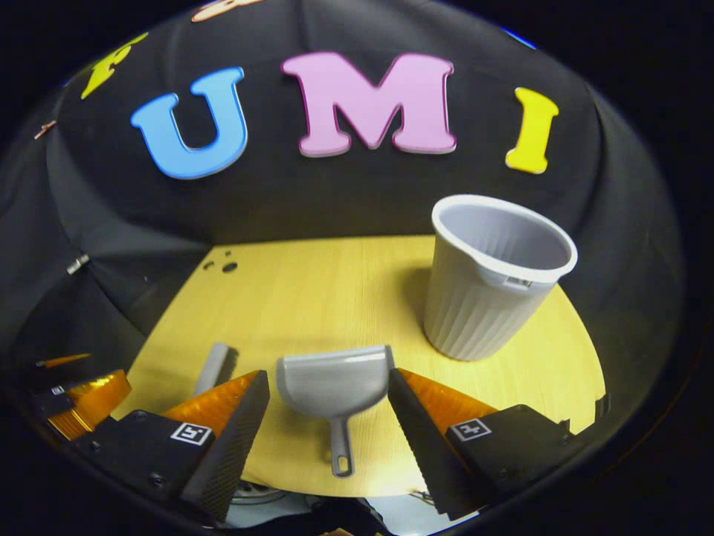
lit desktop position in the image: [320, 298]
